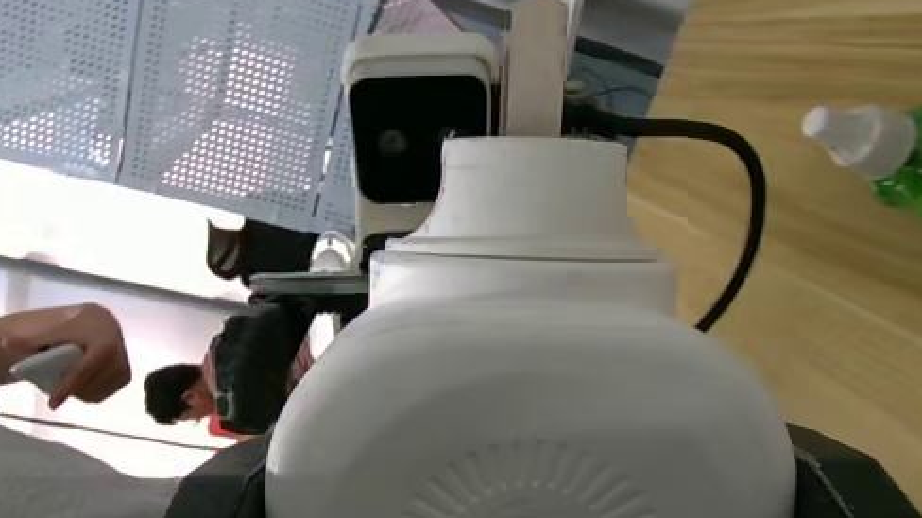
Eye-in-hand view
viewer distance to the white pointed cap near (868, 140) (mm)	304
